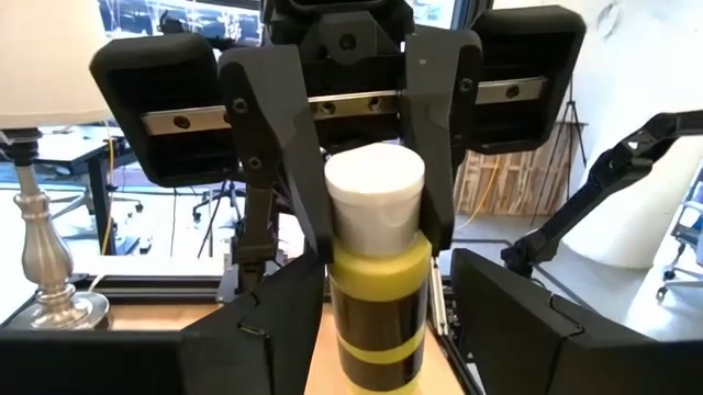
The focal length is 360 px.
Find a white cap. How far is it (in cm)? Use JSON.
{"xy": [375, 173], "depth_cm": 9.3}
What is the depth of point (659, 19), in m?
2.69
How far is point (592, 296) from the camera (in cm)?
252.5
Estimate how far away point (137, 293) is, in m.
0.68
